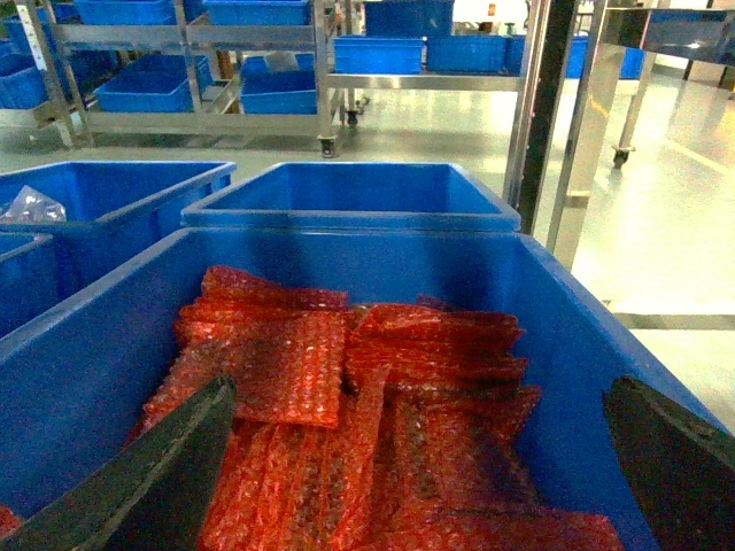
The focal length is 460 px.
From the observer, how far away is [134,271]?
35.0cm

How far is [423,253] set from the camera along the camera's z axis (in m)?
0.47

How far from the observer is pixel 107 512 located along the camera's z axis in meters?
0.06

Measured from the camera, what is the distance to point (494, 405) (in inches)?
14.13

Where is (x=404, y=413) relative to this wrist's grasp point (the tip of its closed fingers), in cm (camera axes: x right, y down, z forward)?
(1.4, 7.3, 24.4)

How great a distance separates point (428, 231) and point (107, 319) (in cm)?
29.2

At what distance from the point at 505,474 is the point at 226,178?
2.367ft

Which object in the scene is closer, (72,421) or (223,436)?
(223,436)

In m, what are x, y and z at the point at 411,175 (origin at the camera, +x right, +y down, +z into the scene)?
(0.071, -0.212, 0.886)

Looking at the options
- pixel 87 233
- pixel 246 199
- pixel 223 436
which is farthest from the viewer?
pixel 246 199

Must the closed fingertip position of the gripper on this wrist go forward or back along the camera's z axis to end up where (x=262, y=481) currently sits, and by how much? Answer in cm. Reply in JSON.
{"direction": "forward", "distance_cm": 15.7}

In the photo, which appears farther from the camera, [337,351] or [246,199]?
[246,199]

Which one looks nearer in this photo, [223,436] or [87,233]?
[223,436]

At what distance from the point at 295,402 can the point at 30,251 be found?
0.30 m

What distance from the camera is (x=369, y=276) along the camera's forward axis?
1.556 ft

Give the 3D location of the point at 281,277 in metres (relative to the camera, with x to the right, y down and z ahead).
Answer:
(-0.095, -0.008, 0.473)

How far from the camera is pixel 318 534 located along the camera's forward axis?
23.2cm

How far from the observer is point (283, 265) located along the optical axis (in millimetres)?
470

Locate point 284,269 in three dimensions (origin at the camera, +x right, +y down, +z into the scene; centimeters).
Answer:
(-9.2, -1.6, 47.1)

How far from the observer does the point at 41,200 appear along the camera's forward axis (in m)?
0.71

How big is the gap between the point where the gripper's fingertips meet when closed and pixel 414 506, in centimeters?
17.0

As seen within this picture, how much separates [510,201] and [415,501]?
582mm

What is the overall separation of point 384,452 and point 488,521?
0.10 m

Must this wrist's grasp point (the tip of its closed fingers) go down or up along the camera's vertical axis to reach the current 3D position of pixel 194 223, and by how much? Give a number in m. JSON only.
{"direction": "up", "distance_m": 0.086}

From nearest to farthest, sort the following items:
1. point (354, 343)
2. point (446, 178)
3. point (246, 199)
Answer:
point (354, 343) → point (246, 199) → point (446, 178)

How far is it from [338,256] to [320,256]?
0.68 inches

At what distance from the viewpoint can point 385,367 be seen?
1.156 feet
